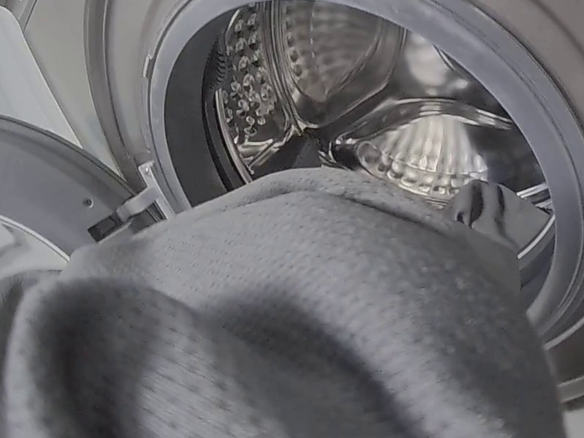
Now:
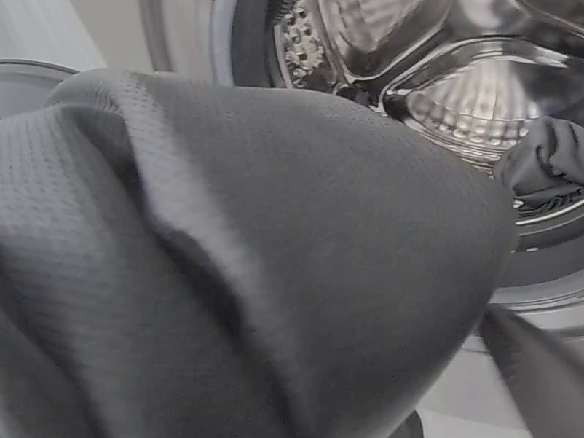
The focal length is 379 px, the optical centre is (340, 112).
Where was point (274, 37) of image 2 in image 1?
[214, 101]
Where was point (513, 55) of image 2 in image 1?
[455, 114]
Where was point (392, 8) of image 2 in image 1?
[343, 62]
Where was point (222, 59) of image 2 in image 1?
[159, 129]
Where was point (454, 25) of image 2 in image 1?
[399, 82]
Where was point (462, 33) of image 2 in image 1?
[406, 90]
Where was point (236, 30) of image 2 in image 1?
[170, 104]
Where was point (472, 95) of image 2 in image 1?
[418, 146]
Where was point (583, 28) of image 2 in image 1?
hidden
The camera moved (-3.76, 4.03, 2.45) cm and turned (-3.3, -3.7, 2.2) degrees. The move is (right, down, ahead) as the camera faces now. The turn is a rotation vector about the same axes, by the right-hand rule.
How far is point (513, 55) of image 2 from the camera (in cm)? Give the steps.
Same point in image 1: (455, 114)
Lens distortion: too large to triangulate
Estimated depth ~ 44.9 cm
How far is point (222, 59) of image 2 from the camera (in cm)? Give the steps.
Same point in image 1: (159, 129)
Lens distortion: too large to triangulate
Estimated depth ~ 26.7 cm
